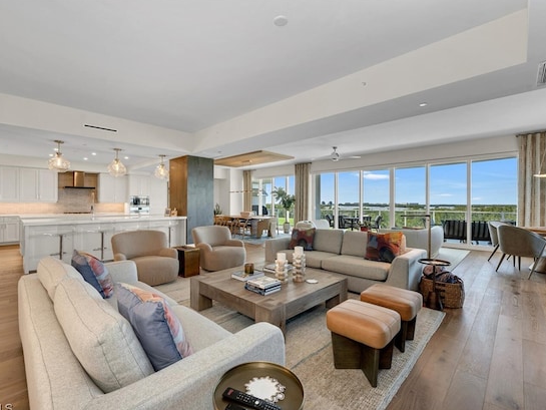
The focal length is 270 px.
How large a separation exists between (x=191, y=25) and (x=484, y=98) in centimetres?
318

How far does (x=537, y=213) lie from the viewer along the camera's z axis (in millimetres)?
6247

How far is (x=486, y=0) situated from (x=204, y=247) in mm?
4547

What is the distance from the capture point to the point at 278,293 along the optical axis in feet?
8.79

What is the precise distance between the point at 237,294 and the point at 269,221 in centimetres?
740

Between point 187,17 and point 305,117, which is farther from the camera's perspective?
point 305,117

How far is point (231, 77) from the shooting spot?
11.0 feet

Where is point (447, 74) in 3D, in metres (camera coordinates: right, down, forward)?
(1.69, -1.26, 2.67)

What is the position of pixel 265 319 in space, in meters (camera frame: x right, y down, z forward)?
(-0.07, 0.99, 2.31)

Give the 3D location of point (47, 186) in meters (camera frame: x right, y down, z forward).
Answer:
(-7.16, -0.57, 8.25)

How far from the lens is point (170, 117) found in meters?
4.88

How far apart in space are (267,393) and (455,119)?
6.14m

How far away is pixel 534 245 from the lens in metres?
4.64

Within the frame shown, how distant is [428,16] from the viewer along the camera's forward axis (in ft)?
7.61

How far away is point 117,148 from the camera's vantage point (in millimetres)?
5463

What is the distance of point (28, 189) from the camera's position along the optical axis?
7905 mm

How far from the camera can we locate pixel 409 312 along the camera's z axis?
231 cm

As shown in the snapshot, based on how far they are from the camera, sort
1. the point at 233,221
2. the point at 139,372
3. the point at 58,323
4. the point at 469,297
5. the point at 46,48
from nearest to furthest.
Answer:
1. the point at 139,372
2. the point at 58,323
3. the point at 46,48
4. the point at 469,297
5. the point at 233,221

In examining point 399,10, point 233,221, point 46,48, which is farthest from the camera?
point 233,221

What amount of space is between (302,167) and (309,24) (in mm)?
8299

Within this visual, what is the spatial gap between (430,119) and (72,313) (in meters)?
6.11

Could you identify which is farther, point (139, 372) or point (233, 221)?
point (233, 221)

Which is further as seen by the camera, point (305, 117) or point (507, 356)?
point (305, 117)
